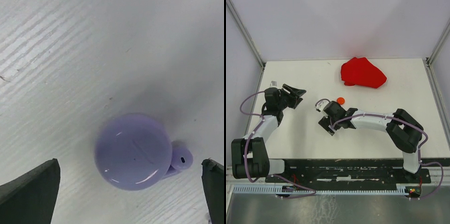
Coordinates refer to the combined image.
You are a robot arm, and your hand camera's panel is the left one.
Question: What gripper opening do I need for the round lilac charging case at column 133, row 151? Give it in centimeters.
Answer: Close to 4.8 cm.

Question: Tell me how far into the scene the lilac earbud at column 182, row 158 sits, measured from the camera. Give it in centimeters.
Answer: The lilac earbud at column 182, row 158 sits about 17.0 cm away.

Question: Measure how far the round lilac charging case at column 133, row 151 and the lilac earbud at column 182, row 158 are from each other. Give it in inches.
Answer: They're about 1.4 in apart.

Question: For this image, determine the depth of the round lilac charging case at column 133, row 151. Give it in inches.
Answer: Around 6.1 in.

